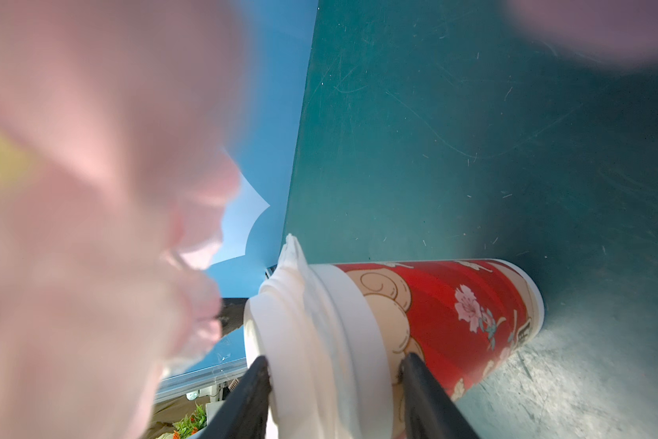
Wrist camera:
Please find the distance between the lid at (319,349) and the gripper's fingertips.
Approx. 17 mm.
